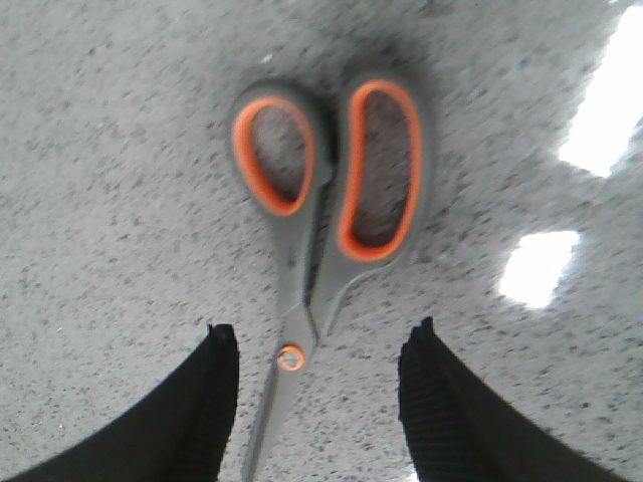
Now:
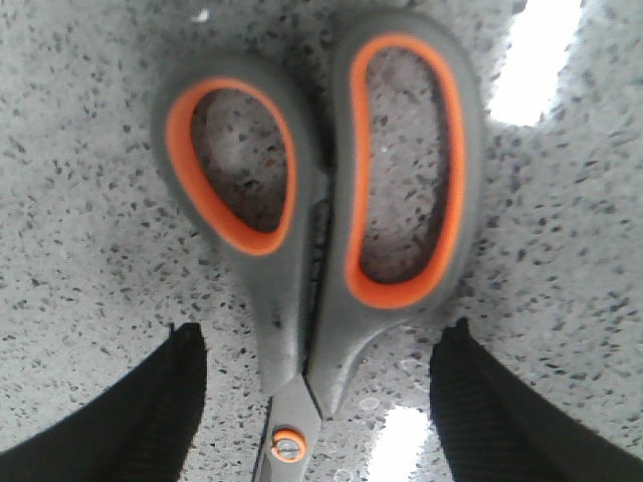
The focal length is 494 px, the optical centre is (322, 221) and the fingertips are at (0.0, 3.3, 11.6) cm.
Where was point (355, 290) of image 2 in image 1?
[344, 246]
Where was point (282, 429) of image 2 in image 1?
[288, 344]
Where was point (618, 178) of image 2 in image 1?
[528, 189]
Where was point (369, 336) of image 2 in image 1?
[352, 279]
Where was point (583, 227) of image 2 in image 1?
[505, 221]
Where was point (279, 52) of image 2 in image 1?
[312, 85]
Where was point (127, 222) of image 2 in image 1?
[202, 187]
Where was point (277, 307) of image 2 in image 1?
[292, 252]
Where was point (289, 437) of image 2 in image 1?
[293, 350]
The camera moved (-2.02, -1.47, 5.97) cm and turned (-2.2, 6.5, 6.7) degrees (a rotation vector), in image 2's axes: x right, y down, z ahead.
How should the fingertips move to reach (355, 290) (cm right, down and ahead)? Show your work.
Same point in image 1: (344, 246)
Lens distortion: small
Without the rotation = (344, 246) rotated by (2.2, -6.5, -6.7) degrees = (290, 228)
Disparity in x = 290 − 355 = -65 px
Pixels from centre = 290 − 322 = -32 px
Depth = (focal length × move right − pixels from centre × move ahead) ÷ disparity = (494 × (-2.02) − (-32) × 5.97) ÷ (-65) = (-997.88 − (-191.04)) ÷ (-65) = -806.84 ÷ (-65) = 12.4 cm
Right of the camera = (x − centre x) × depth ÷ focal length = (355 − 322) × 12.4 ÷ 494 = 0.8 cm
Down from the camera = (y − centre y) × depth ÷ focal length = (290 − 221) × 12.4 ÷ 494 = 1.7 cm
From the fingertips = (right, down, depth) − fingertips = (0.8, 1.7, 12.4) − (0.0, 3.3, 11.6) = (0.8, -1.6, 0.8) cm
If I closed now, would that point be between the fingertips? maybe
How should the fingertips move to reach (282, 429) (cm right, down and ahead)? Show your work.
Same point in image 1: (288, 344)
Lens distortion: small
Without the rotation = (288, 344) rotated by (2.2, -6.5, -6.7) degrees = (245, 332)
Disparity in y = 332 − 429 = -97 px
Pixels from centre = 332 − 221 = 111 px
Depth = (focal length × move down − pixels from centre × move ahead) ÷ disparity = (494 × (-1.47) − 111 × 5.97) ÷ (-97) = (-726.18 − 662.67) ÷ (-97) = -1388.85 ÷ (-97) = 14.3 cm
Right of the camera = (x − centre x) × depth ÷ focal length = (282 − 322) × 14.3 ÷ 494 = -1.2 cm
Down from the camera = (y − centre y) × depth ÷ focal length = (429 − 221) × 14.3 ÷ 494 = 6.0 cm
From the fingertips = (right, down, depth) − fingertips = (-1.2, 6.0, 14.3) − (0.0, 3.3, 11.6) = (-1.2, 2.7, 2.7) cm
If I closed now, would that point be between the fingertips? no
